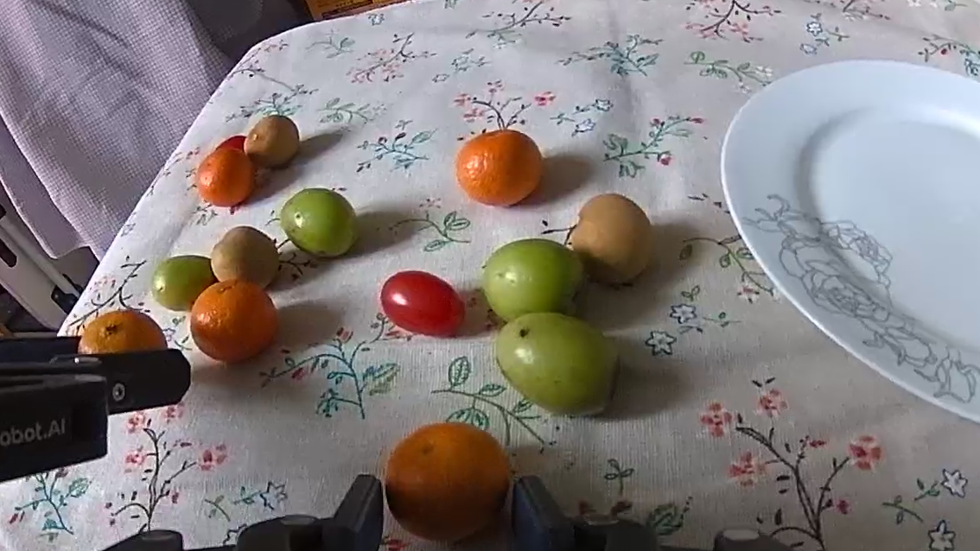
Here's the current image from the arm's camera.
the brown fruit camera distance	0.20 meters.
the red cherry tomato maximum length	0.03 meters.
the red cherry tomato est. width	0.02 meters.
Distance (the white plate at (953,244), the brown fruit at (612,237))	0.13 meters.
